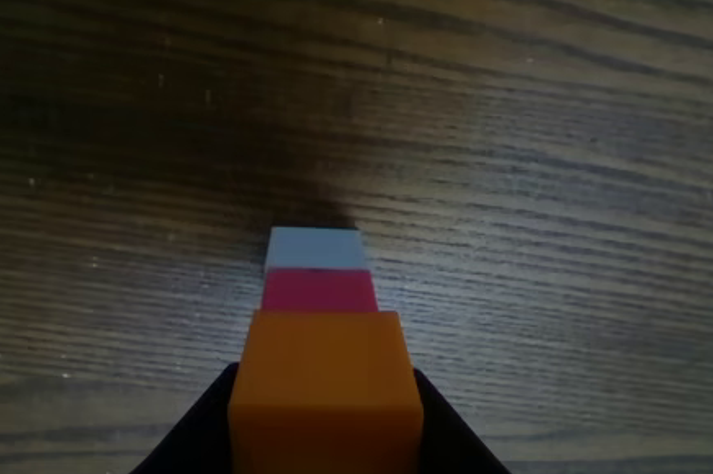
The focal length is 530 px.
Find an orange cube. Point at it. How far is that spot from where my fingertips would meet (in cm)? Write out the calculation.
Where the fingertips would meet: at (319, 397), depth ≈ 9.7 cm
Orange cube: at (326, 411), depth ≈ 7.7 cm
Forward = object depth − fingertip depth = 7.7 − 9.7 = -2.0 cm
Right of the fingertips ≈ 0.1 cm
Down from the fingertips ≈ -0.5 cm
Distance = √(forward² + right² + down²) = √((-2.0)² + 0.1² + (-0.5)²) = 2.1 cm
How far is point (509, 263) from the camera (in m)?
0.161
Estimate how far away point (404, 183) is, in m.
0.153
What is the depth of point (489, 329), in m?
0.168
